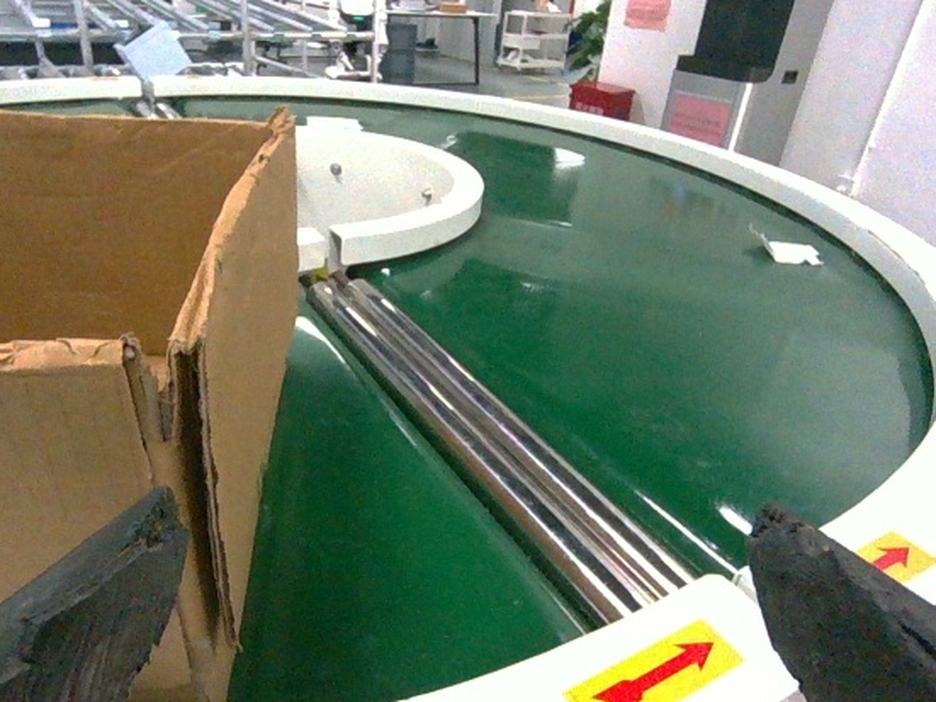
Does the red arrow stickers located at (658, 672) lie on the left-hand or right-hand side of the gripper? Easy: right.
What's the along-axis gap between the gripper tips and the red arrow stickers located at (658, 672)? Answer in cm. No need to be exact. 10 cm in the pointing direction.
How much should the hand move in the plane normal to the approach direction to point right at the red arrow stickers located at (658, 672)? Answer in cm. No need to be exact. It's 10 cm to the right and 18 cm down in the gripper's frame.
